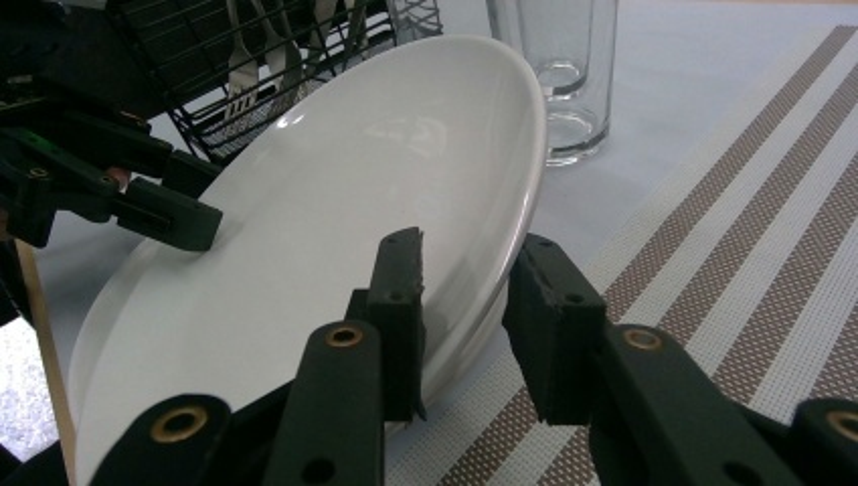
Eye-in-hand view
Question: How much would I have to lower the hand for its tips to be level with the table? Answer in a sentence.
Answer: The drop is 67 mm.

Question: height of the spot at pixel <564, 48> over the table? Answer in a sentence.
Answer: It's 65 mm up.

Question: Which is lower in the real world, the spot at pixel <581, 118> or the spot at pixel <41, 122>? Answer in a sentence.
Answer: It's the spot at pixel <581, 118>.

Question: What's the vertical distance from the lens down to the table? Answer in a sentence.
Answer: The camera is at 147 mm.

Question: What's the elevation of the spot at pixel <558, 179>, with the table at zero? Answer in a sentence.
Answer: Its height is 0 mm.

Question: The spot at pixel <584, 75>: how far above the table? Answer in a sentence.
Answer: Its height is 49 mm.

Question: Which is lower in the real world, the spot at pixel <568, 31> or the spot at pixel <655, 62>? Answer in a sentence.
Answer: The spot at pixel <655, 62> is lower.

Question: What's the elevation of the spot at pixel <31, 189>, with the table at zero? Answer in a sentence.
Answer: Its height is 89 mm.

